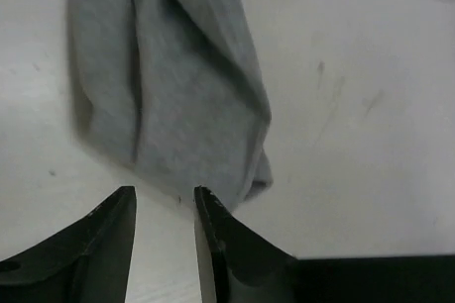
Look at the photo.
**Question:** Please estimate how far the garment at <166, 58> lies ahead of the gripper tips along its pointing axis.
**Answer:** 0.135 m along the approach axis.

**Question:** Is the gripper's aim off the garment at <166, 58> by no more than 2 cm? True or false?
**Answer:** false

